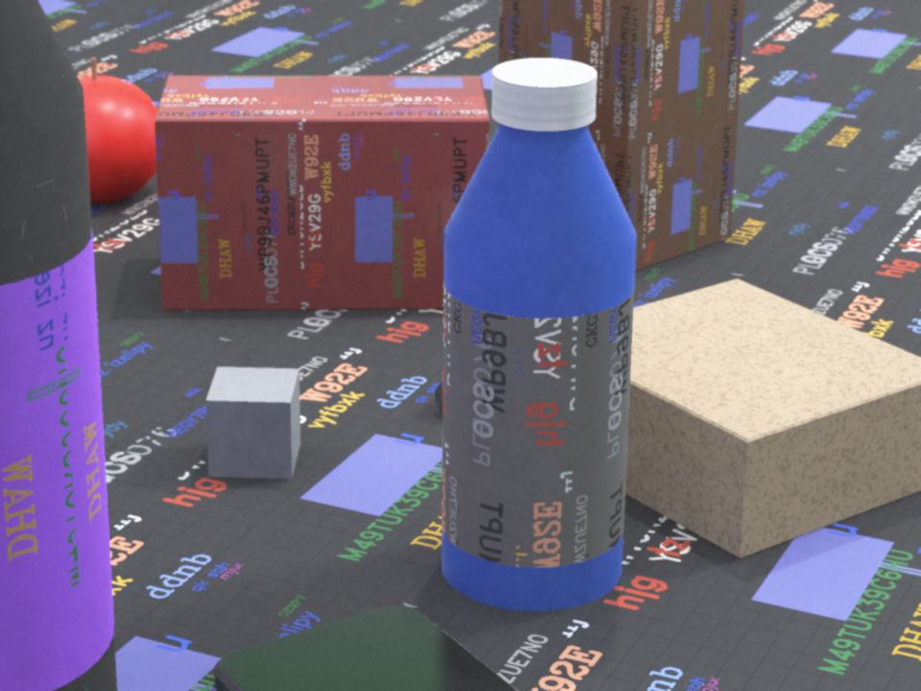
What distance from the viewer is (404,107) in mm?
891

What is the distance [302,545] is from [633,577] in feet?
0.350

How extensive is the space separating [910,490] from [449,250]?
199mm

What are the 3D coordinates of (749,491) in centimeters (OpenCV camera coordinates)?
(9.1, 4.6, 70.5)

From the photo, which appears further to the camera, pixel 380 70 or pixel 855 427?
pixel 380 70

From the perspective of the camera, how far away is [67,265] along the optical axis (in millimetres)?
529

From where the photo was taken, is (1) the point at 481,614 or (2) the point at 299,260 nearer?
(1) the point at 481,614

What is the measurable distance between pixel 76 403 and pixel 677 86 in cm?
44.8

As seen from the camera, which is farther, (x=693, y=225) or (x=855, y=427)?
(x=693, y=225)

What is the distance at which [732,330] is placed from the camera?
779mm

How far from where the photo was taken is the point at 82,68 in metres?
1.230

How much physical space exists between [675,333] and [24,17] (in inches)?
12.75

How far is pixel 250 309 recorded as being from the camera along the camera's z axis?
90.4cm

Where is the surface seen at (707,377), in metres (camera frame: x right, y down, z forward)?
(0.082, 0.011, 0.741)

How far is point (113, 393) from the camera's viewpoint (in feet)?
2.716

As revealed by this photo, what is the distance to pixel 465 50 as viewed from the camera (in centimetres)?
127.4

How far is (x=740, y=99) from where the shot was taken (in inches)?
46.83
